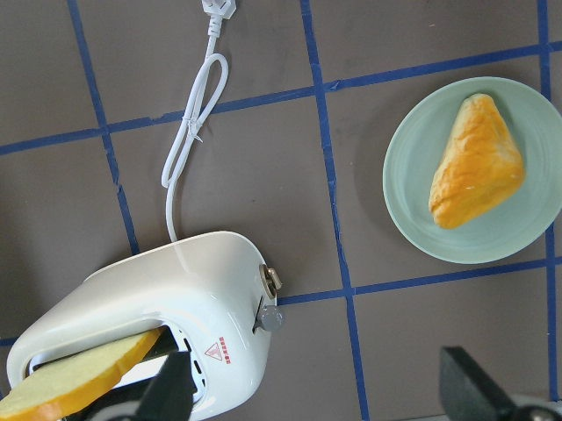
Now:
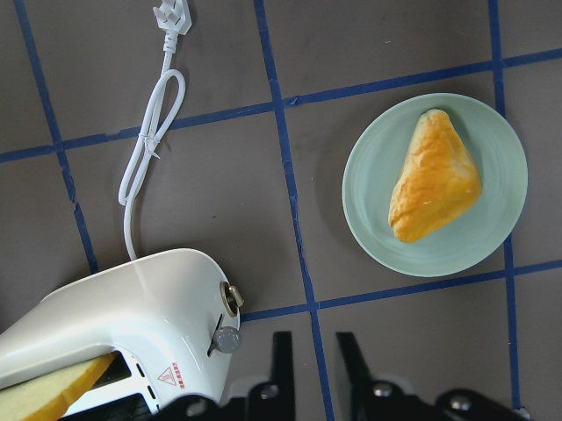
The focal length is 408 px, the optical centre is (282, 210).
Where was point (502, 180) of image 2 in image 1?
[546, 166]
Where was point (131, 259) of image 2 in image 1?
[172, 240]
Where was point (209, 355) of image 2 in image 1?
[254, 332]
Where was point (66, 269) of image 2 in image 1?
[108, 250]
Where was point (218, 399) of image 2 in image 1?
[261, 377]
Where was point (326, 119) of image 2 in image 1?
[367, 104]
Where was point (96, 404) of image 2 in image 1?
[145, 377]
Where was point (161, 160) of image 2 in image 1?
[203, 143]
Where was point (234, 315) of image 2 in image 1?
[272, 297]
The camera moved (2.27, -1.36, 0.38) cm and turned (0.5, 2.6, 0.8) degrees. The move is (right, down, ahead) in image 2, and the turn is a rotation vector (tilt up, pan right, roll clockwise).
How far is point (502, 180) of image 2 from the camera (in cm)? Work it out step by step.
Same point in image 1: (546, 166)
Lens distortion: small
With the camera's turn undone = (546, 166) rotated by (-0.5, -2.6, -0.8) degrees = (520, 167)
Disparity in x = 520 − 502 = 18 px
Pixels from centre = 520 − 282 = 238 px
Depth = (focal length × move right − pixels from centre × move ahead) ÷ disparity = (408 × 2.27 − 238 × 0.38) ÷ 18 = (926.16 − 90.44) ÷ 18 = 835.72 ÷ 18 = 46.4 cm
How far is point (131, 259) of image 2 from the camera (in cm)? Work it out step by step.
Same point in image 1: (172, 240)
Lens distortion: small
With the camera's turn undone = (172, 240) rotated by (-0.5, -2.6, -0.8) degrees = (152, 246)
Disparity in x = 152 − 131 = 21 px
Pixels from centre = 152 − 282 = -130 px
Depth = (focal length × move right − pixels from centre × move ahead) ÷ disparity = (408 × 2.27 − (-130) × 0.38) ÷ 21 = (926.16 − (-49.4)) ÷ 21 = 975.56 ÷ 21 = 46.5 cm
